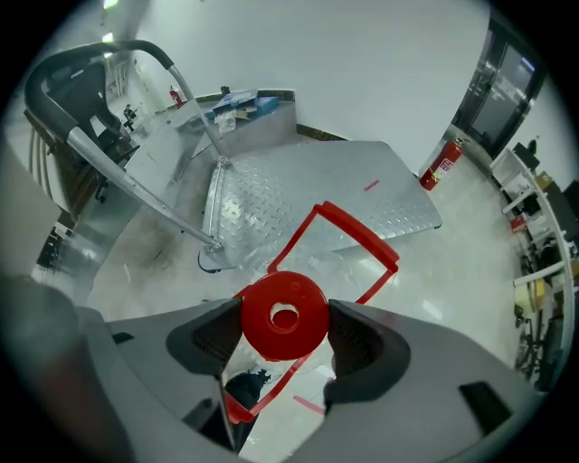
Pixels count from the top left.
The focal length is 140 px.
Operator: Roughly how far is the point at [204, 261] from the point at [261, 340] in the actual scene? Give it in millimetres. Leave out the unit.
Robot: 475
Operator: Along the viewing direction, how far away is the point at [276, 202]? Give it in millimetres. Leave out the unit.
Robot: 521
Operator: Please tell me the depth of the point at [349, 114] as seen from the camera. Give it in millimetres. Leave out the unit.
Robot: 683
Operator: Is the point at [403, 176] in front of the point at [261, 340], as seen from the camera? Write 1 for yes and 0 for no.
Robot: 0
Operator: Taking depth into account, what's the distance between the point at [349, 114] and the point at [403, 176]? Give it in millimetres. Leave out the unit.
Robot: 542
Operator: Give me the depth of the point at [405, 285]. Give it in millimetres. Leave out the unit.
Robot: 444
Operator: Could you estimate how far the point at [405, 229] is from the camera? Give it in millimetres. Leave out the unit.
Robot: 430
